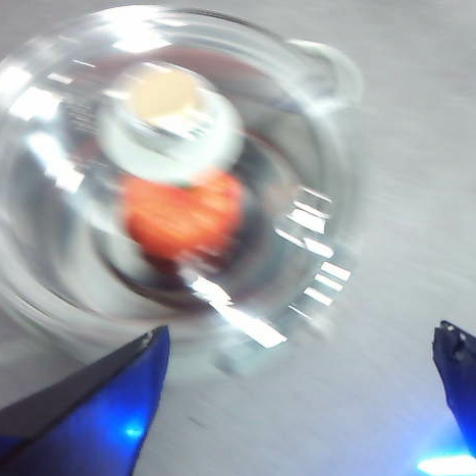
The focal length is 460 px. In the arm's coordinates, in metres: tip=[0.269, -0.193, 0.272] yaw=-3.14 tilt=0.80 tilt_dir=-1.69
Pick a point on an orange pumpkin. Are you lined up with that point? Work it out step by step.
Orange pumpkin: at (182, 214)
Spot straight below the gripper: (262, 417)
Gap right in the picture: about -0.064 m
Gap up in the picture: about 0.120 m
Picture right, in the arm's axes = (cos(yaw), sin(yaw)) = (cos(-3.14), sin(-3.14)) = (-1.000, -0.002)
Picture up, in the arm's axes = (-sin(yaw), cos(yaw)) = (0.002, -1.000)
Move = gap right * picture right + gap up * picture up = -0.064 * (-1.000, -0.002) + 0.120 * (0.002, -1.000) = (0.064, -0.120) m
New position = tip + move = (0.269, -0.193) + (0.064, -0.120) = (0.333, -0.313) m
Length of the move = sqrt(0.064^2 + (-0.120)^2) = 0.136 m
Lined up (within 0.02 m)? 0.136 >= 0.02, so no
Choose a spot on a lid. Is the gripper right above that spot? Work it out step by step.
Lid: at (164, 174)
Spot straight below the gripper: (262, 417)
Gap right in the picture: about -0.067 m
Gap up in the picture: about 0.114 m
Picture right, in the arm's axes = (cos(yaw), sin(yaw)) = (cos(-3.14), sin(-3.14)) = (-1.000, -0.002)
Picture up, in the arm's axes = (-sin(yaw), cos(yaw)) = (0.002, -1.000)
Move = gap right * picture right + gap up * picture up = -0.067 * (-1.000, -0.002) + 0.114 * (0.002, -1.000) = (0.067, -0.114) m
New position = tip + move = (0.269, -0.193) + (0.067, -0.114) = (0.336, -0.307) m
Length of the move = sqrt(0.067^2 + (-0.114)^2) = 0.132 m
Lined up (within 0.02 m)? 0.132 >= 0.02, so no
